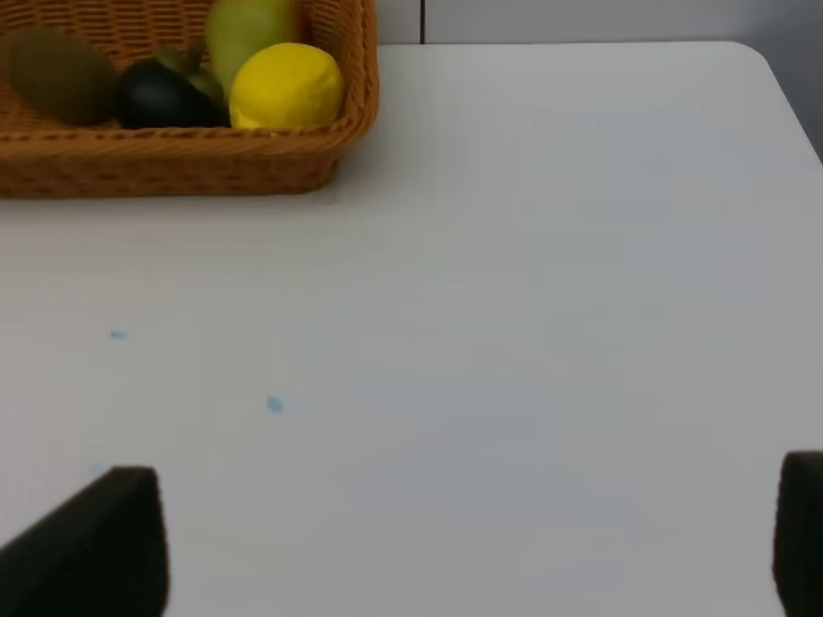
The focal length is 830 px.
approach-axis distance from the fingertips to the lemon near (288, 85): 0.417m.
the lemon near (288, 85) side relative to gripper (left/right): Left.
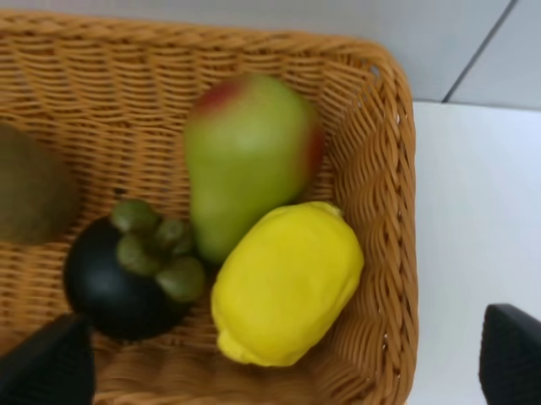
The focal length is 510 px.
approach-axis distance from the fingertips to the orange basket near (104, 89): 0.219m.
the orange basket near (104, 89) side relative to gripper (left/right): Left.
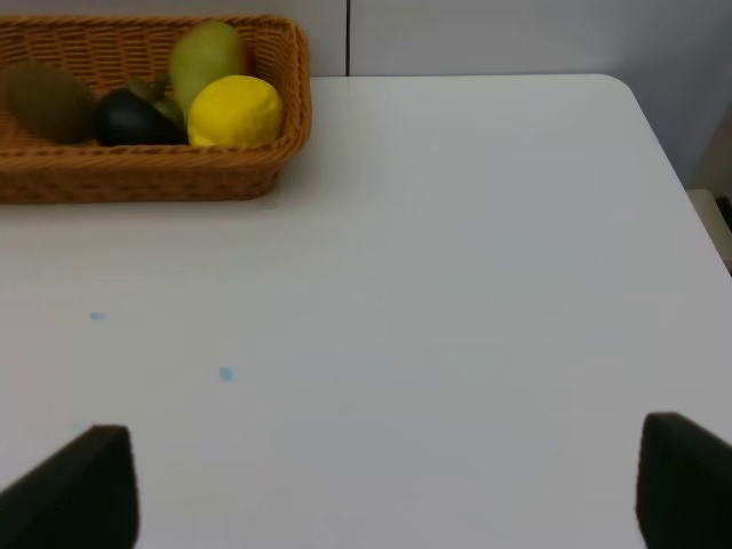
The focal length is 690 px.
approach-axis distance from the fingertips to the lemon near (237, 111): 0.417m.
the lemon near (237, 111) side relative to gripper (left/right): Left.
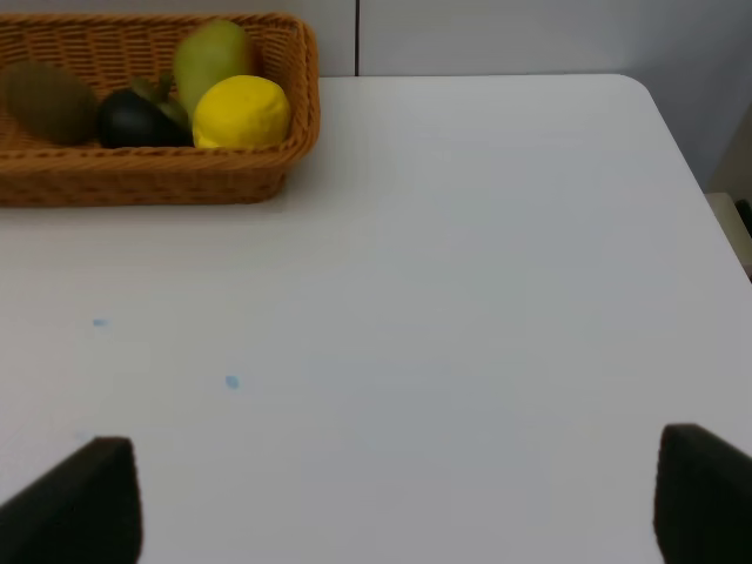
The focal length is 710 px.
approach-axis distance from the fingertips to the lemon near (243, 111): 0.418m.
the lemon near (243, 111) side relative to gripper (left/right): Left.
